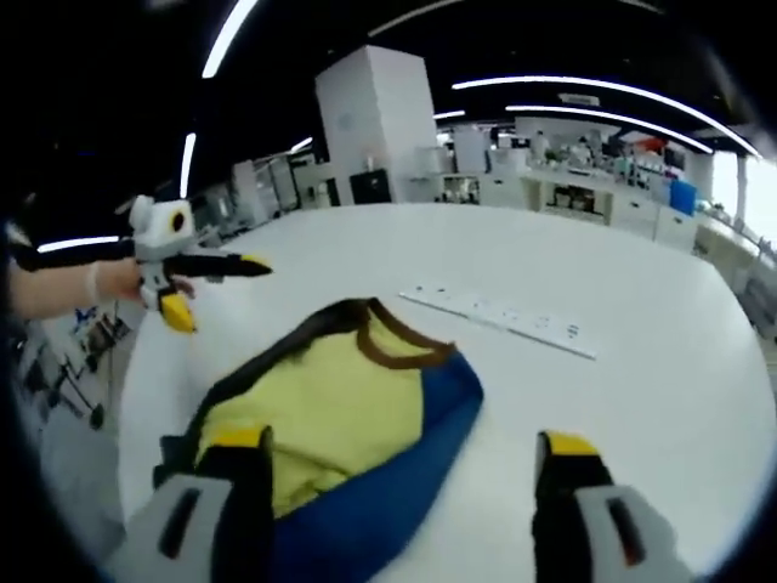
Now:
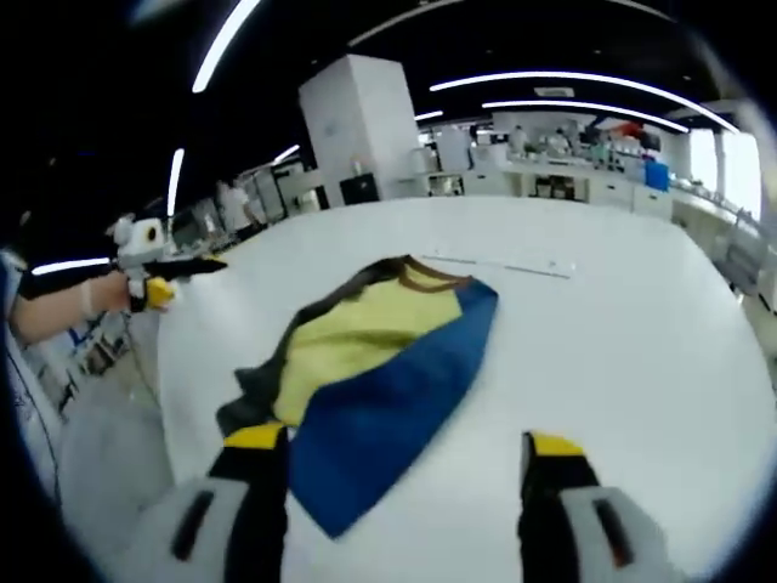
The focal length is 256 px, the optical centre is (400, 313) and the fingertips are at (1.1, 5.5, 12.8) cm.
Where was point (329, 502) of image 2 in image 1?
out of view
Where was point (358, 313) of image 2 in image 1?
[293, 392]
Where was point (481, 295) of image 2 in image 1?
[458, 396]
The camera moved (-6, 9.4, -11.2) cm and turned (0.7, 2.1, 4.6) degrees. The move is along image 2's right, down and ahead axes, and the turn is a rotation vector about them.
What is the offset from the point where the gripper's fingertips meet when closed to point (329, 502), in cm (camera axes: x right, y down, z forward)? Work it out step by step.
Same point in image 1: out of view, so can't triangulate
Depth ≈ 15.7 cm
Right of the camera ≈ -5.7 cm
Down from the camera ≈ 15.1 cm
Offset = (right, down, depth) - fingertips = (-5.7, 15.1, 15.7) - (1.1, 5.5, 12.8) = (-6.8, 9.6, 2.9) cm
Would the fingertips close on that exact spot? no
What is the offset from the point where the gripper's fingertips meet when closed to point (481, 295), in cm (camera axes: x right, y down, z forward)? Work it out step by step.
Same point in image 1: (458, 396)
Lens distortion: small
Without the rotation = (458, 396) rotated by (-0.7, -2.1, -4.6) degrees = (455, 394)
Shift in y = 394 - 295 = 99 px
Pixels from centre = 394 - 313 = 81 px
Depth = (focal length · move down - pixels from centre · move ahead) / shift = (256 · 9.4 - 81 · (-11.2)) / 99 = (2406.4 - (-907.2)) / 99 = 3313.6 / 99 = 33.5 cm
Right of the camera ≈ 10.9 cm
Down from the camera ≈ -2.4 cm
Offset = (right, down, depth) - fingertips = (10.9, -2.4, 33.5) - (1.1, 5.5, 12.8) = (9.8, -7.9, 20.7) cm
Would the fingertips close on that exact spot? no
